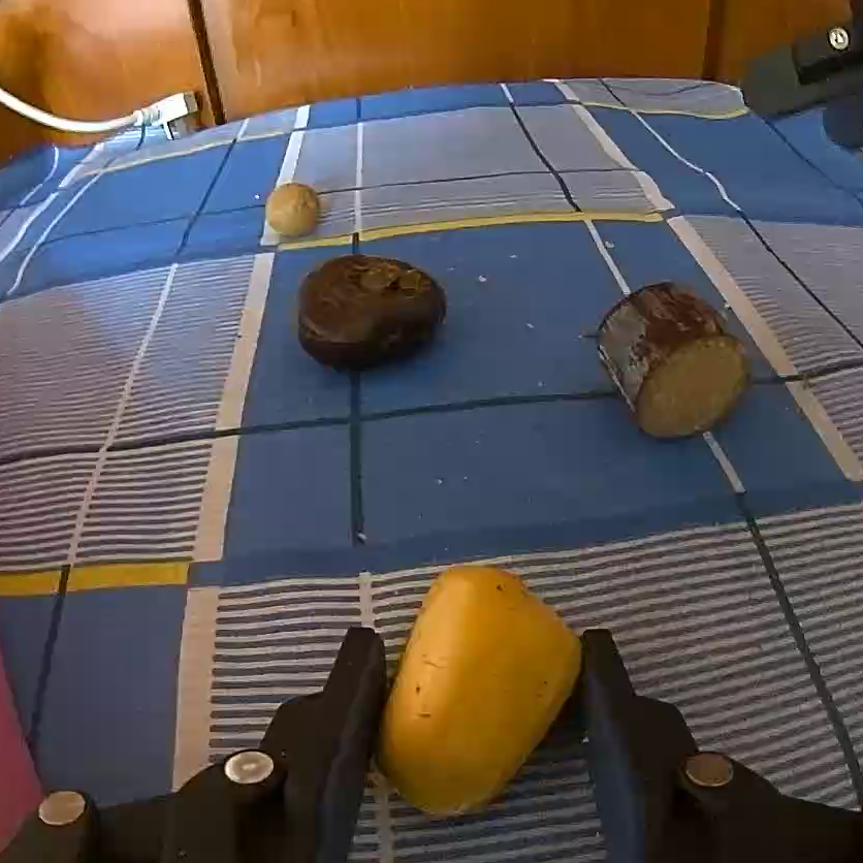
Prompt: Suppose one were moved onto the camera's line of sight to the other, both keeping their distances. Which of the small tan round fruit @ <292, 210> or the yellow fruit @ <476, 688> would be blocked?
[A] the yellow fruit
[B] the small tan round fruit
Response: [B] the small tan round fruit

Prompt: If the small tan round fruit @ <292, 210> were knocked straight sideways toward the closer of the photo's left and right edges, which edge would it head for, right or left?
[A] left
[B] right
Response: [A] left

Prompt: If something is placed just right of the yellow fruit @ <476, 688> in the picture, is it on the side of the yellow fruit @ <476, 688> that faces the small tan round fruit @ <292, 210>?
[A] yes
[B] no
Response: [B] no

